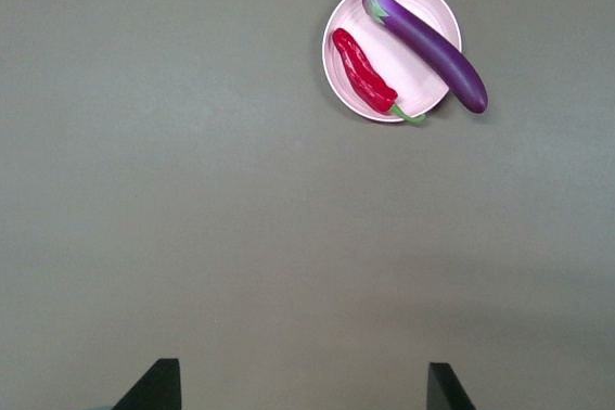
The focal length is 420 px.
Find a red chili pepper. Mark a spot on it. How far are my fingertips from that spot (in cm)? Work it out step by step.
Where the fingertips would meet: at (304, 387), depth: about 16.4 cm
Red chili pepper: at (363, 68), depth: about 60.2 cm
Ahead = object depth - fingertip depth = 60.2 - 16.4 = 43.8 cm
Right of the fingertips: about 5.7 cm
Down from the fingertips: about -29.1 cm
Total distance = sqrt(ahead^2 + right^2 + down^2) = sqrt(43.8^2 + 5.7^2 + (-29.1)^2) = 52.9 cm
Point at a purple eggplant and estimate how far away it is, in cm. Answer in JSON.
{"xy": [427, 48], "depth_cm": 58.5}
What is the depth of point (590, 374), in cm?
68.2
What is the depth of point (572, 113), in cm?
63.1
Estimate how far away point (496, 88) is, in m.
0.629
